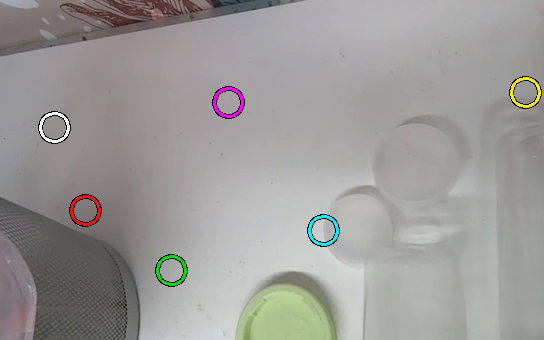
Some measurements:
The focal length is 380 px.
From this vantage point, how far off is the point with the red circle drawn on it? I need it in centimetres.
The camera is 42.2 cm from the point with the red circle drawn on it.
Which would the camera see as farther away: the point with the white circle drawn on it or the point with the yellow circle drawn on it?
Looks like the point with the white circle drawn on it.
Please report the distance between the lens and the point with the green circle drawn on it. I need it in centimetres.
That's 35.9 cm.
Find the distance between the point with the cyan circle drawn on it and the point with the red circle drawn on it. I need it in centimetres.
That's roughly 26.9 cm.
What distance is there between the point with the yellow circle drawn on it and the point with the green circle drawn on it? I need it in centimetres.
I get 34.2 cm.
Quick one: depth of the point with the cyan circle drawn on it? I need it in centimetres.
About 32.5 cm.
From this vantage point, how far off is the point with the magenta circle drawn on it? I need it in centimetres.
Roughly 41.3 cm from the viewpoint.
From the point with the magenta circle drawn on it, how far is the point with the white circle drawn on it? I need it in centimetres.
Close to 24.3 cm.
